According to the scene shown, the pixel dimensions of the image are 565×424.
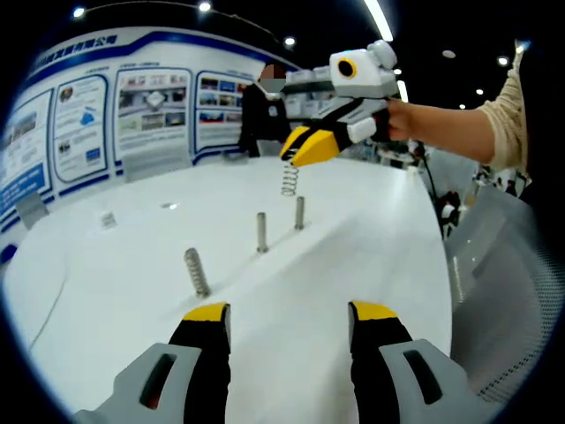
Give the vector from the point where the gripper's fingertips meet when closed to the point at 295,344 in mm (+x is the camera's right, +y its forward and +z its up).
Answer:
(5, 19, -51)

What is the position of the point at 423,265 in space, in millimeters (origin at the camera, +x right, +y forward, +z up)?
(213, 225, -76)

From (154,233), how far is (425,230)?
55.5 cm

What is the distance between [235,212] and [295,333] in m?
0.297

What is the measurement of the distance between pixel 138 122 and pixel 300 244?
2115 mm

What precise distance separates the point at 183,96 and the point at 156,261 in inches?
87.60

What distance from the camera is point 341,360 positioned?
11.6 cm

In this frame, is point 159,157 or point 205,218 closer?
point 205,218

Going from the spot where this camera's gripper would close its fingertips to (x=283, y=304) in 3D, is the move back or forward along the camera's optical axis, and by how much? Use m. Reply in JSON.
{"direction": "forward", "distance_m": 0.062}

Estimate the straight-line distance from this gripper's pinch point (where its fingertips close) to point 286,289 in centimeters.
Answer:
8.6

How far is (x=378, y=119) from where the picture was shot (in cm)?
17.0

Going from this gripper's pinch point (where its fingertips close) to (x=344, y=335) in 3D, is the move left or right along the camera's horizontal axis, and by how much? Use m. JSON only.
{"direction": "right", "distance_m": 0.051}

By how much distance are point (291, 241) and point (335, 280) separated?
0.103 meters

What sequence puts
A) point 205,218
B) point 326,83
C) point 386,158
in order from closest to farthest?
point 205,218, point 326,83, point 386,158

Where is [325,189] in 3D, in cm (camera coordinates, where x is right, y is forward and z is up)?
(12.7, 58.3, 8.6)

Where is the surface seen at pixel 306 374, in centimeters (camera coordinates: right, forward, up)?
(1.7, 10.7, -12.2)

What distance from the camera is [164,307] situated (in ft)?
0.500

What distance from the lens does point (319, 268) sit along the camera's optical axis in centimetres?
23.2

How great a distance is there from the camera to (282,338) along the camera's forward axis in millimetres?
140

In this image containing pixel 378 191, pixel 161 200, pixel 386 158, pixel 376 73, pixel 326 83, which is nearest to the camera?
pixel 376 73

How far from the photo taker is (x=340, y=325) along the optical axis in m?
0.152

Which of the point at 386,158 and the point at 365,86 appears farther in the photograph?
the point at 386,158

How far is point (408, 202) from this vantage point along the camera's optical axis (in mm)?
506

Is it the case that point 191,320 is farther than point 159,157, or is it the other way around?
point 159,157

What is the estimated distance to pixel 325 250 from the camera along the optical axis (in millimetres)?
272

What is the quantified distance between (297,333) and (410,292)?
0.487ft

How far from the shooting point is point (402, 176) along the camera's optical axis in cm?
99.9
